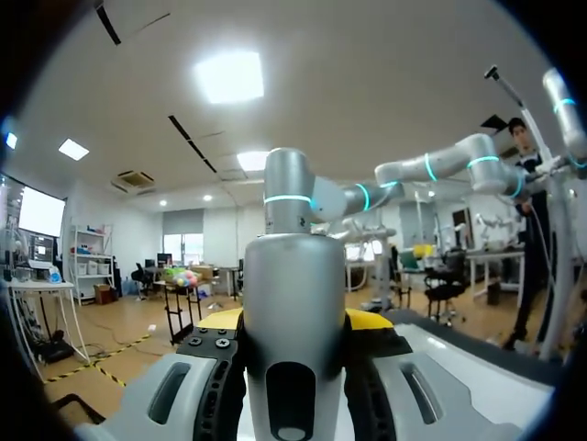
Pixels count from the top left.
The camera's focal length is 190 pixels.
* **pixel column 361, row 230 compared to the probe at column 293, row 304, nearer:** probe at column 293, row 304
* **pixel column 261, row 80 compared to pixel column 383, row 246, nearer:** pixel column 261, row 80
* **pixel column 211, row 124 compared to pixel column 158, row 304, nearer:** pixel column 211, row 124
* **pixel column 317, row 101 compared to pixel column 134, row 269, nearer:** pixel column 317, row 101
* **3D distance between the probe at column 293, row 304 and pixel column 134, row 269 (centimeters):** 565
